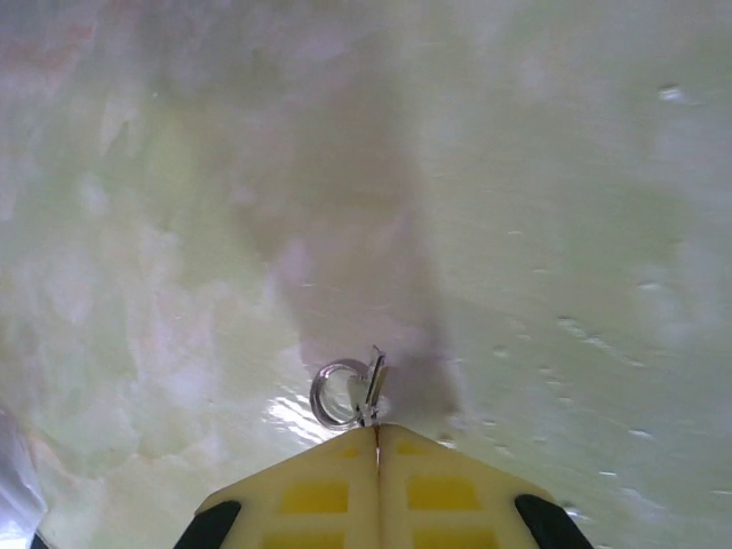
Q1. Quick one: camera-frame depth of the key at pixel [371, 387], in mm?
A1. 101 mm.

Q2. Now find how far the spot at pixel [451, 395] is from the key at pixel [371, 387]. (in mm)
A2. 18 mm.

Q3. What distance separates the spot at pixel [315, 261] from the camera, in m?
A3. 0.110 m.

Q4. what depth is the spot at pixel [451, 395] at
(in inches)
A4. 3.7 in.

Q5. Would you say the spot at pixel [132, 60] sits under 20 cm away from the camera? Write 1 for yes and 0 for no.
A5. 1

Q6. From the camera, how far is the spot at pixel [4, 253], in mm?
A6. 162 mm.

